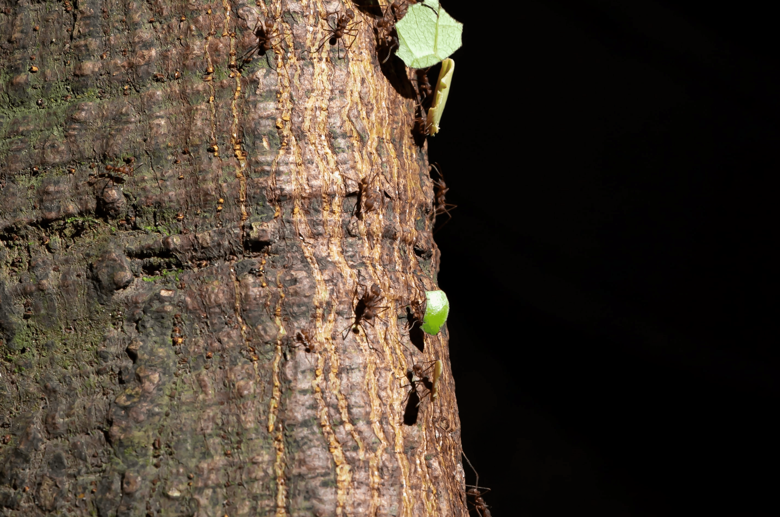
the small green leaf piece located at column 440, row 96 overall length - 0.014 m
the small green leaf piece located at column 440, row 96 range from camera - 0.149 m
